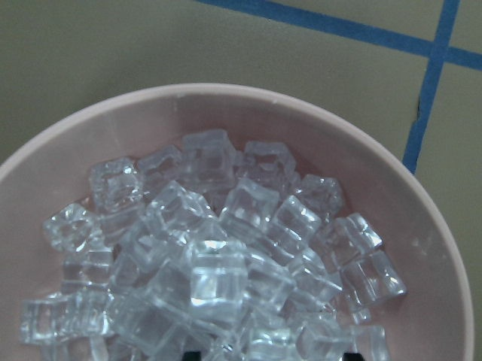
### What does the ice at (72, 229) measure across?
Looks like 2.5 centimetres.

